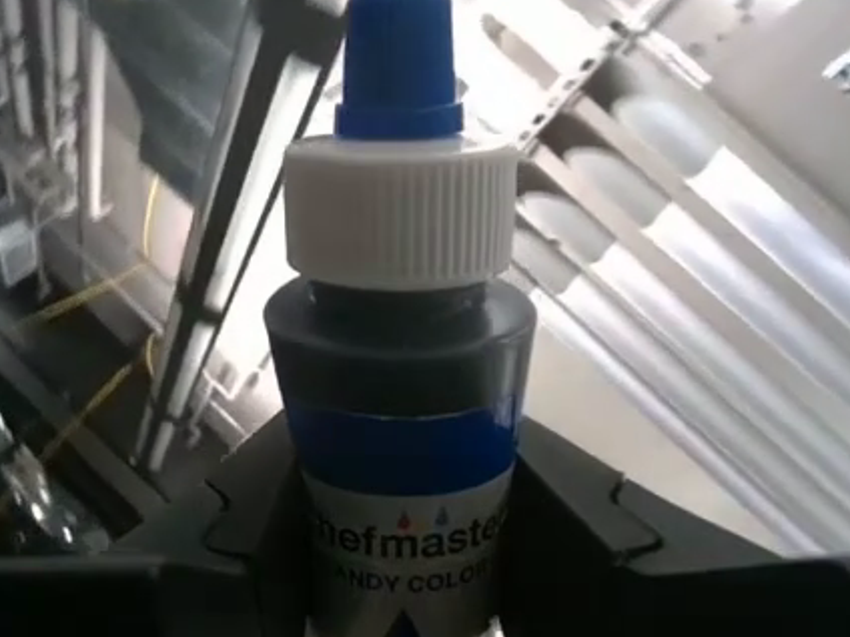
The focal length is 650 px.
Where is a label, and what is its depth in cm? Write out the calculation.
Location: (405, 475)
Edges: (312, 538), (497, 533)
Span in pixels = √((497 - 312)² + (538 - 533)²) = 185 px
Actual span ≈ 2.3 cm
Depth = focal length × actual span / span in pixels = 650 × 2.3 / 185 = 8.1 cm
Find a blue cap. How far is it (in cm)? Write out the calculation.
Location: (401, 105)
Edges: (347, 41), (452, 41)
Span in pixels = 452 - 347 = 105 px
Actual span ≈ 1.2 cm
Depth = focal length × actual span / span in pixels = 650 × 1.2 / 105 = 7.4 cm
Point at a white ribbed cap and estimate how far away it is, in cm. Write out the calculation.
Location: (397, 205)
Edges: (285, 215), (514, 215)
Span in pixels = 514 - 285 = 229 px
Actual span ≈ 2.6 cm
Depth = focal length × actual span / span in pixels = 650 × 2.6 / 229 = 7.4 cm
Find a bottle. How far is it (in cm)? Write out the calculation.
Location: (397, 323)
Edges: (269, 302), (530, 302)
Span in pixels = 530 - 269 = 261 px
Actual span ≈ 3.2 cm
Depth = focal length × actual span / span in pixels = 650 × 3.2 / 261 = 8.0 cm
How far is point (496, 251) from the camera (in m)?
0.073
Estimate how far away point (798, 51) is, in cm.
146.5
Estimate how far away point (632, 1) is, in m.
1.598
